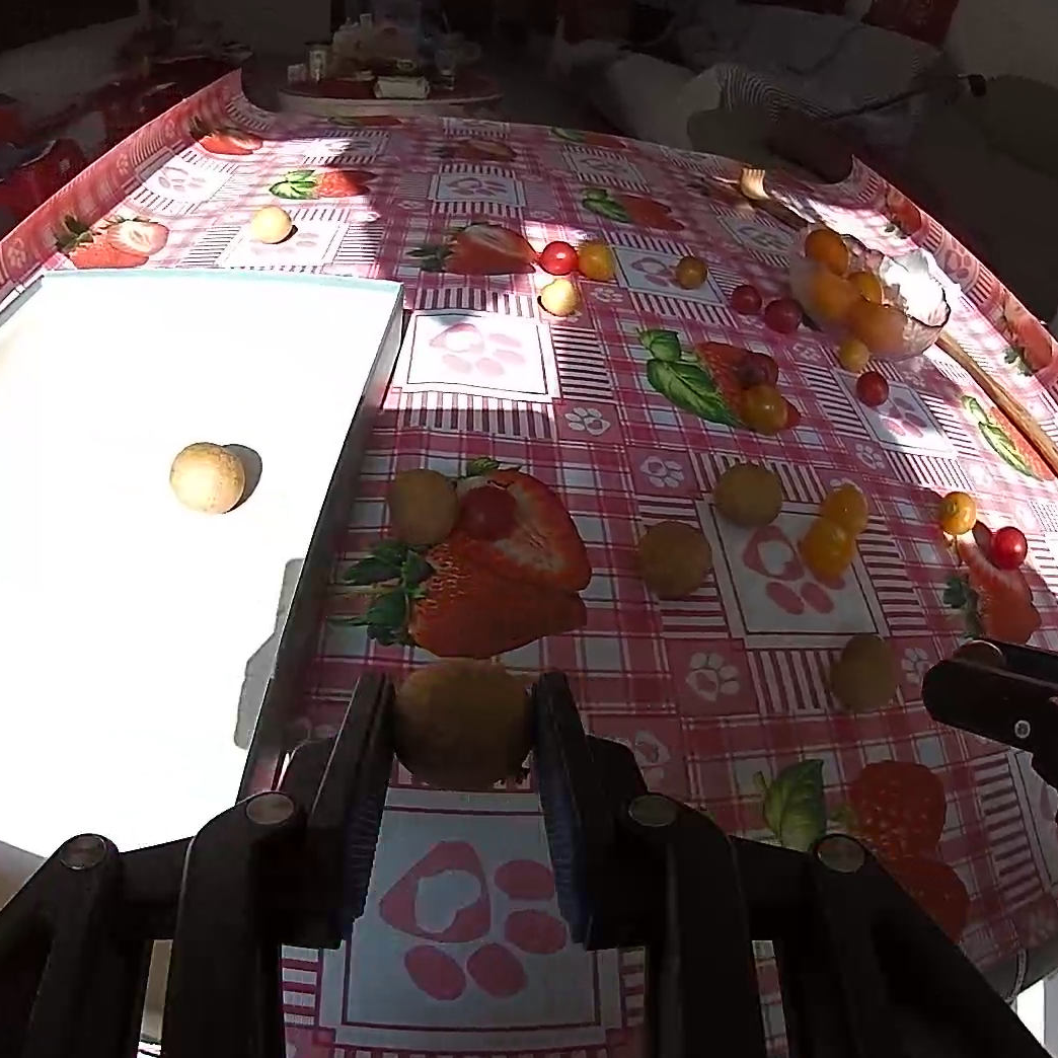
Prompt: In image terms, which way, left or right, should the gripper shift to go from the brown fruit at (673,553) over to the dull yellow-brown round fruit at (459,713)?
Response: left

Prompt: Is it wrong to say that the brown fruit at (673,553) sits left of the dull yellow-brown round fruit at (459,713) from the camera's point of view?
Response: yes

Prompt: With depth measured from the camera, does `depth(the brown fruit at (673,553)) > depth(the small yellow fruit at (560,297))` hold?
Response: no

Prompt: A scan reads the image's pixels row by row starting from the bottom. Which does it reach first, the dull yellow-brown round fruit at (459,713) or the small yellow fruit at (560,297)?
Response: the dull yellow-brown round fruit

